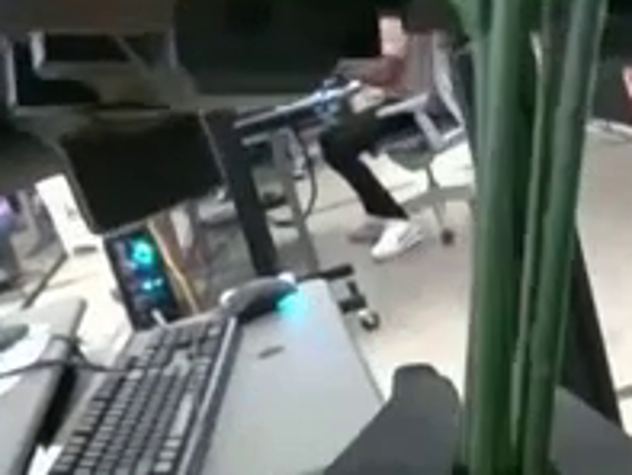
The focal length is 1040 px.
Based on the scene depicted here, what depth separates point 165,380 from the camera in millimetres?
1149

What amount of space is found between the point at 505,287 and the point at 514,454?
0.045ft

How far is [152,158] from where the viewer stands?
233 millimetres

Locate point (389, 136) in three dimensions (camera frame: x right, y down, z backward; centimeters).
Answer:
(32.8, -44.1, -452.5)

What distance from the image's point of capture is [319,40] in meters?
0.136

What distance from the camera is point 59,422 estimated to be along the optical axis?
1108 millimetres

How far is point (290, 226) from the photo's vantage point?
15.323ft

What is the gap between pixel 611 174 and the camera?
16.146 ft

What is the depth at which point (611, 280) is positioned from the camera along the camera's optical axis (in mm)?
3599

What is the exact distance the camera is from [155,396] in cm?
110.1

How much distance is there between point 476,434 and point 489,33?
0.103ft

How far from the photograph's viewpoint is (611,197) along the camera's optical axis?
180.04 inches

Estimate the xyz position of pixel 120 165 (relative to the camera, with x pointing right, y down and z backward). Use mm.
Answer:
(-42, -16, -231)

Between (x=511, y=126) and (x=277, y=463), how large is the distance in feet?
2.886

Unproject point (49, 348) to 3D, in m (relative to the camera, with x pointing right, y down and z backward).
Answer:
(-0.303, 0.127, -1.217)
